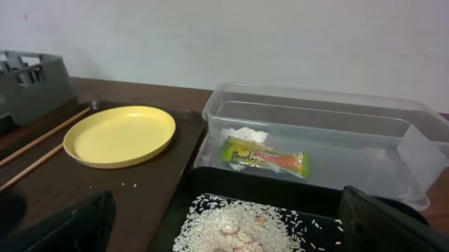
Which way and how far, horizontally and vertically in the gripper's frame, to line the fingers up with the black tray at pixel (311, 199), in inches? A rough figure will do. right: 4, down: 5
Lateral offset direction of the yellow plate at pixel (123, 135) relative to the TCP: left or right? left
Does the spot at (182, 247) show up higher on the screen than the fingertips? no
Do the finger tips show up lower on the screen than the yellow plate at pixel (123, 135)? yes
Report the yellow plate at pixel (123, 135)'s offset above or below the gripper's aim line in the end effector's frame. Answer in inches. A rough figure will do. down: 5
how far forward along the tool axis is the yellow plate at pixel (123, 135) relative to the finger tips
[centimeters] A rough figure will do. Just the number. 30
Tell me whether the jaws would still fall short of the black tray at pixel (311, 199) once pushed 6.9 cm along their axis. yes
